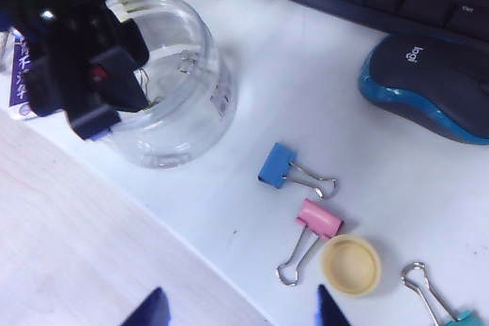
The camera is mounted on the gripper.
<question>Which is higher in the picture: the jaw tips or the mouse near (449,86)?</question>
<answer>the mouse near (449,86)</answer>
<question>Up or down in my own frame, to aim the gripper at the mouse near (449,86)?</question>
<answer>down</answer>
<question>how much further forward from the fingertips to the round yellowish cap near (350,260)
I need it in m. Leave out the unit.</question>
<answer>0.105</answer>
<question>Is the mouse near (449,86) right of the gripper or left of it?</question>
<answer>right</answer>
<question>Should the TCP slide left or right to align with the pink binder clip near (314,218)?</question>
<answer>right</answer>
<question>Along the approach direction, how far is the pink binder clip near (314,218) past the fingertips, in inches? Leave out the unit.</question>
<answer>4.9</answer>
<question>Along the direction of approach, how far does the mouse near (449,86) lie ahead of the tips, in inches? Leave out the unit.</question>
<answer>6.5</answer>
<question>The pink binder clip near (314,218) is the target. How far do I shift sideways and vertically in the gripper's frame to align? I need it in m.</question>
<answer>right by 0.024, down by 0.097</answer>
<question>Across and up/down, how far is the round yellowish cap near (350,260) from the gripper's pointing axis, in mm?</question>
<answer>right by 44, down by 110</answer>
